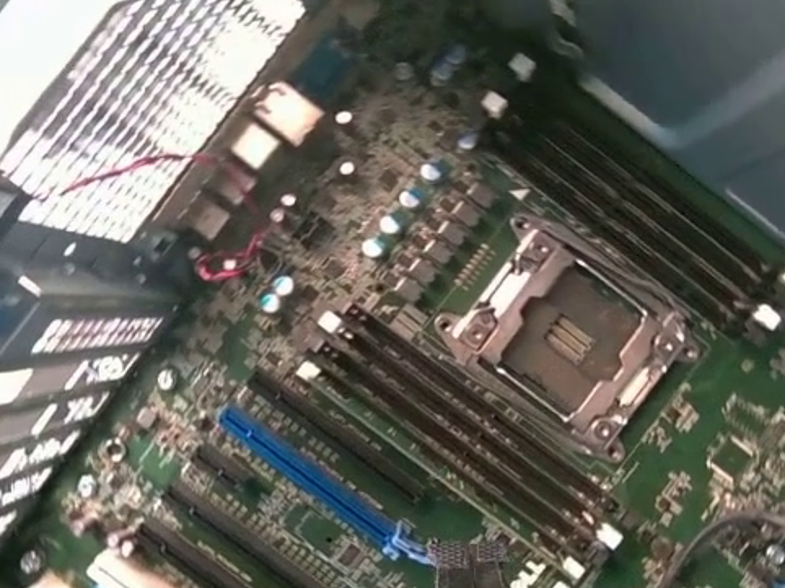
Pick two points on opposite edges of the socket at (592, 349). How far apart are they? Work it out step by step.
Real span ≈ 8.4 cm
Opposite edges: (496, 278), (650, 393)
Span in the image = √((650 − 496)² + (393 − 278)²) = 192 px
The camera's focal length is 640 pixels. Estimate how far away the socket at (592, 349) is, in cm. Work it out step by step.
Depth = focal length × real span ÷ span in the image = 640 × 8.4 ÷ 192 = 28.0 cm
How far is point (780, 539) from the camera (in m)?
0.287
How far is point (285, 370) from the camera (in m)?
0.283
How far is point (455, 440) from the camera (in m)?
0.280
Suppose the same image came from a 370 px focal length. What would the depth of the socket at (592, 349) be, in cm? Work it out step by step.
Depth = focal length × real span ÷ span in the image = 370 × 8.4 ÷ 192 = 16.2 cm
